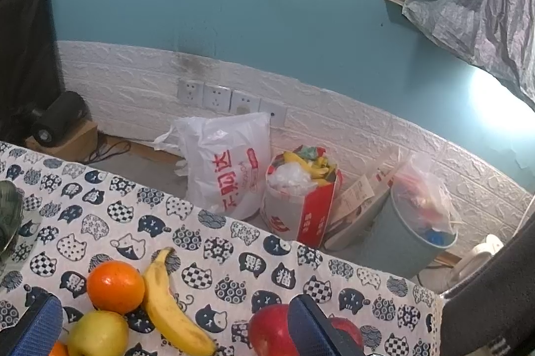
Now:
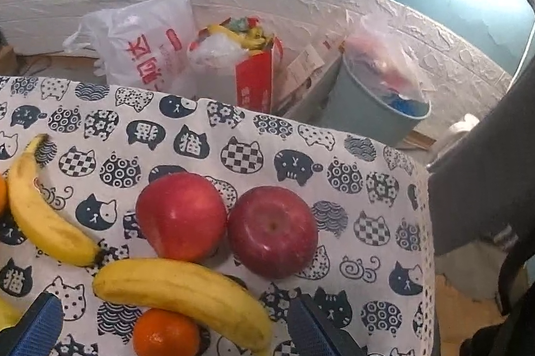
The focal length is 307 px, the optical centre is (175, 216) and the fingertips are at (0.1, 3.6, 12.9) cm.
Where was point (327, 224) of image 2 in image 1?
[367, 341]
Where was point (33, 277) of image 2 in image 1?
out of view
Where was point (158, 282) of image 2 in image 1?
out of view
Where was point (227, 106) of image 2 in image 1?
[312, 250]
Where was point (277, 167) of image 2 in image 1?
[340, 300]
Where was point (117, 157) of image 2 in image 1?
[230, 279]
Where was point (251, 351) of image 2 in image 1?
out of view
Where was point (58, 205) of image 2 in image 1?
[182, 309]
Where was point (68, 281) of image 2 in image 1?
out of view
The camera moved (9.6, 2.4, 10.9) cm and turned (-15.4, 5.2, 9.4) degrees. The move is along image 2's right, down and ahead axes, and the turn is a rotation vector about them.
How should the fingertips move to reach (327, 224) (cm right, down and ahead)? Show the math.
Match in image 1: (367, 341)
Lens distortion: too large to triangulate
Estimated depth ≈ 26.7 cm
Right of the camera ≈ 14.5 cm
Down from the camera ≈ 0.7 cm
Offset = (right, down, depth) − fingertips = (14.5, 0.7, 26.7) − (0.1, 3.6, 12.9) = (14.4, -2.9, 13.8) cm
Between the fingers? no
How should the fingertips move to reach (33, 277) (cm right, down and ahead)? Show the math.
Match in image 1: out of view, so can't triangulate
Estimated depth ≈ 25.1 cm
Right of the camera ≈ -12.8 cm
Down from the camera ≈ 5.4 cm
Offset = (right, down, depth) − fingertips = (-12.8, 5.4, 25.1) − (0.1, 3.6, 12.9) = (-12.9, 1.8, 12.2) cm
Between the fingers? no
